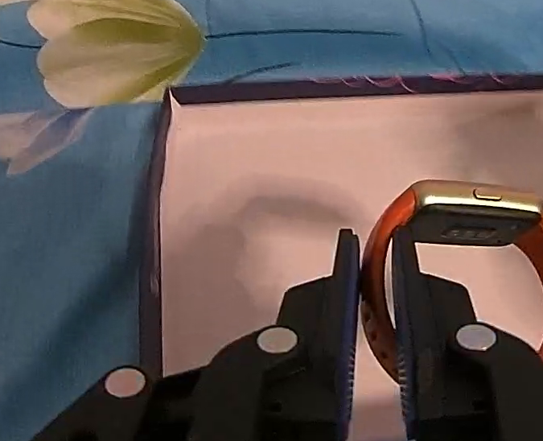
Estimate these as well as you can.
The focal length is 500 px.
- Range to the surface at 11,415? Reply in plain English.
- From where the picture was taken, the surface at 11,415 is about 17.7 centimeters away.
- What's the distance from my viewpoint to the surface at 308,249? Reply in plain English.
- The surface at 308,249 has a depth from the camera of 22.7 centimeters.
- Depth reading at the surface at 60,187? Reply in plain English.
- By my estimate, the surface at 60,187 is 24.9 centimeters from the camera.
- please estimate depth for the surface at 117,353
Reply in plain English.
- The camera is separated from the surface at 117,353 by 19.7 centimeters.
